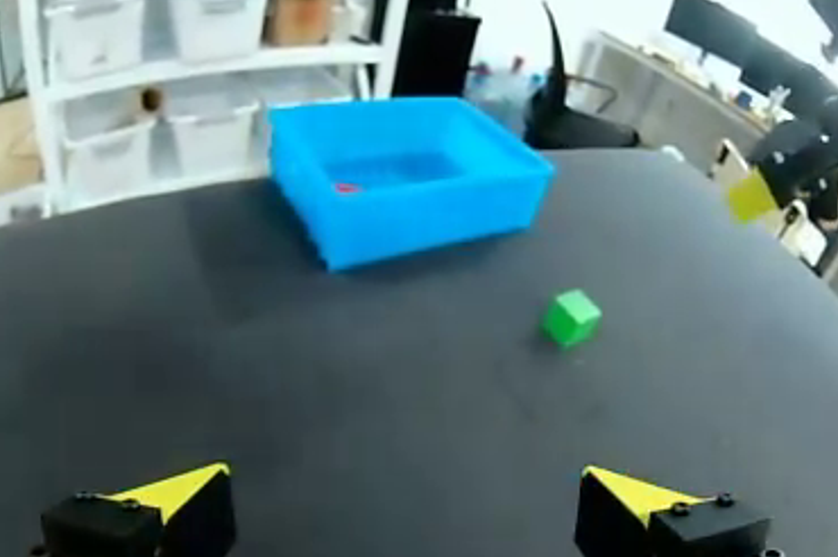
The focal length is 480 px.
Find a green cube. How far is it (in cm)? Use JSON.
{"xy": [571, 318], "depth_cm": 34.9}
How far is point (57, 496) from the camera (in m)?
0.202
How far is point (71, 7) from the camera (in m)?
0.831
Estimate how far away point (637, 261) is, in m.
0.479
